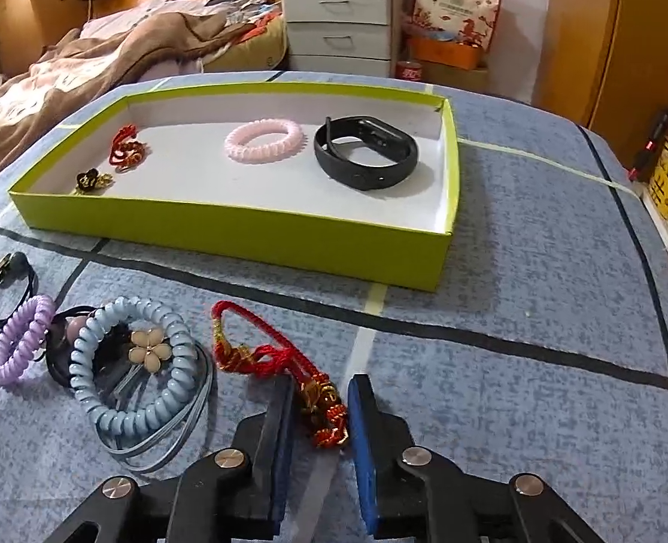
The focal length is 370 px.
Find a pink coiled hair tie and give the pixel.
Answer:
[266,140]

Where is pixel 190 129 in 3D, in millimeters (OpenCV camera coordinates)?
(-115, -117, 268)

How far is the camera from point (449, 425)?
0.373 feet

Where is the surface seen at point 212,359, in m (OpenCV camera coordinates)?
(-0.046, 0.033, 0.132)

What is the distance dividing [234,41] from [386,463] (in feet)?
4.136

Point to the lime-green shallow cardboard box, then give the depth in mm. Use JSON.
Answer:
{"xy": [261, 243], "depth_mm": 154}

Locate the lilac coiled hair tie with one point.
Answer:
(22, 339)

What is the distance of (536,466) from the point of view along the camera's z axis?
0.329 feet

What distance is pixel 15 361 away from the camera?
0.110 meters

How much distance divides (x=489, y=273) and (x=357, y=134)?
12.9 cm

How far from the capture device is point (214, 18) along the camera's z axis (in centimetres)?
108.6

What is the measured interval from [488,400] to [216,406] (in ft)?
0.321

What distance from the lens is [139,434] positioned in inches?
4.26

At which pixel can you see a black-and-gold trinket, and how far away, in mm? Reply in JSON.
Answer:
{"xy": [91, 181], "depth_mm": 209}

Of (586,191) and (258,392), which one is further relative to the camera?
(586,191)

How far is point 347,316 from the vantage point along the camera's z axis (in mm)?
146

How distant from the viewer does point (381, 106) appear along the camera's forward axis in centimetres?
24.0

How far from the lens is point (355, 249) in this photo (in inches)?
5.67

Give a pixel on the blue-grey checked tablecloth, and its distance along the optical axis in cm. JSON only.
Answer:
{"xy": [501, 300], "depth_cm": 14.9}

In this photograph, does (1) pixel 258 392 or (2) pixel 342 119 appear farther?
(2) pixel 342 119

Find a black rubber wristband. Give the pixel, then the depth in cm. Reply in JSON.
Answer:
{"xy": [366, 151], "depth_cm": 22.9}

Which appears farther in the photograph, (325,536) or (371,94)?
(371,94)
